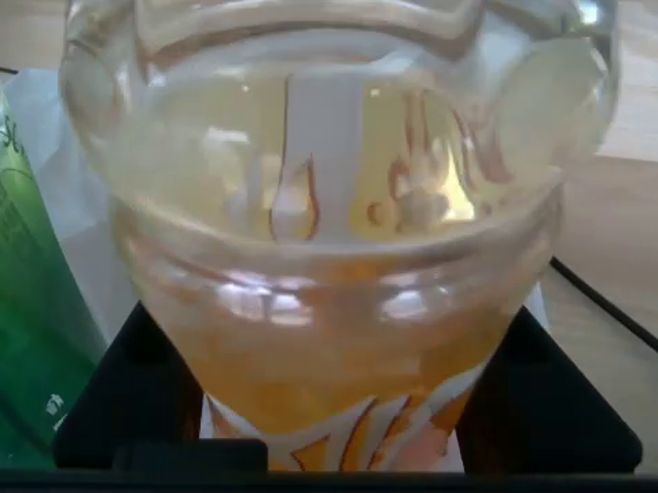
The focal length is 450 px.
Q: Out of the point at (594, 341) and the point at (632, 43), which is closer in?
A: point at (594, 341)
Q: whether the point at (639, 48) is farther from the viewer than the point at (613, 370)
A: Yes.
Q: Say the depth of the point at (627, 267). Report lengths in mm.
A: 258
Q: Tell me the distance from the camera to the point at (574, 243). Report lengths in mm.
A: 270
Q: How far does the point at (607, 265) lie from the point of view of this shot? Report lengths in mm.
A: 259
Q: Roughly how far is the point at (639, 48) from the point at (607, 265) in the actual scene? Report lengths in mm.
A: 148
